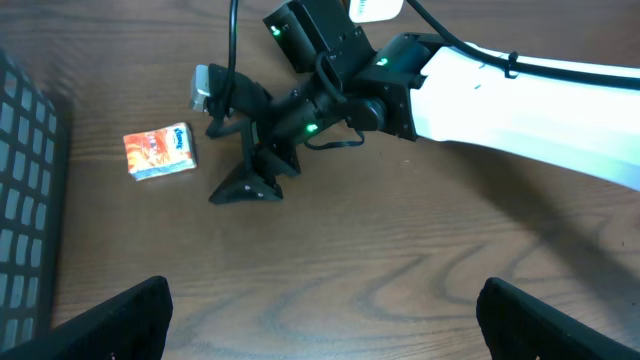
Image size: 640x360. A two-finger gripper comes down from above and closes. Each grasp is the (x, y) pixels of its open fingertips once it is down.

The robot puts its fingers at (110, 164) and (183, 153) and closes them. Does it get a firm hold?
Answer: No

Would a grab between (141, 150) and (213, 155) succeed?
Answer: No

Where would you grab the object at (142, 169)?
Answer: [[156, 127], [170, 185]]

